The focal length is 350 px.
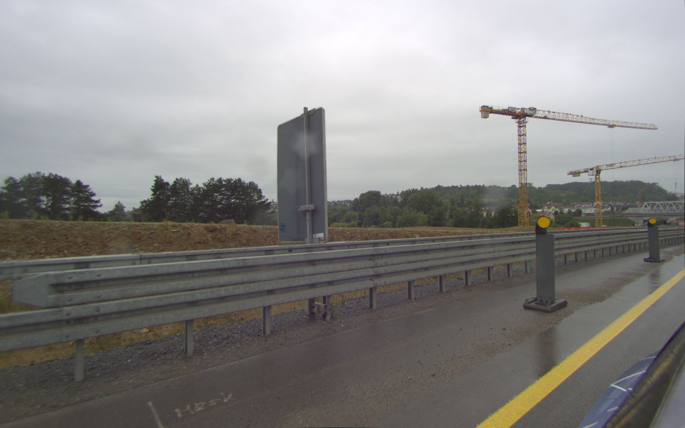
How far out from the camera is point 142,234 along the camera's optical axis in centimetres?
1079

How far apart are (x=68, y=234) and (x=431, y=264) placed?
972cm

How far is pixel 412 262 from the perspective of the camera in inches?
249

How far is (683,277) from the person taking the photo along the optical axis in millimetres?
8590

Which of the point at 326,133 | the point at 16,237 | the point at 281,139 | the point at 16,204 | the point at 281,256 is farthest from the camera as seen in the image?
the point at 16,204

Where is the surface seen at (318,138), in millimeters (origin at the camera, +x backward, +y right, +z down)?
(-5509, -302, -1075)

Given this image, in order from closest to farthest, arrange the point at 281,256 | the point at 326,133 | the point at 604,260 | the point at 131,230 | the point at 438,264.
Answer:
the point at 281,256, the point at 326,133, the point at 438,264, the point at 131,230, the point at 604,260

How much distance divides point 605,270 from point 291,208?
361 inches

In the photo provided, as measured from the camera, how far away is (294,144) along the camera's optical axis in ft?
19.7

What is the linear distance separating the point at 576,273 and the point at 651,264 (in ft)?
12.5

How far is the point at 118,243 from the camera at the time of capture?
10.0 metres

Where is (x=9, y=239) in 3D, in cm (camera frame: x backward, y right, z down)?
(-888, -825, 71)

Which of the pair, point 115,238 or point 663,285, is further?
point 115,238

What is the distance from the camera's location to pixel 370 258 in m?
5.70

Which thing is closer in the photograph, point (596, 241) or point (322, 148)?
point (322, 148)

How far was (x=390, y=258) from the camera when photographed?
596 cm

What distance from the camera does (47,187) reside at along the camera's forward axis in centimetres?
7442

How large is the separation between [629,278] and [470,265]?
13.8ft

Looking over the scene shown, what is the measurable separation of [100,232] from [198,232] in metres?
2.66

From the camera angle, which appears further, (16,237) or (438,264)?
(16,237)

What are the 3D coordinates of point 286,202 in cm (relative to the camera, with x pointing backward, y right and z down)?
(-609, -89, -13)

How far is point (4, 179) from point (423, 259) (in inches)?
4054

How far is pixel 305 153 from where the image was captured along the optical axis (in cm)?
568
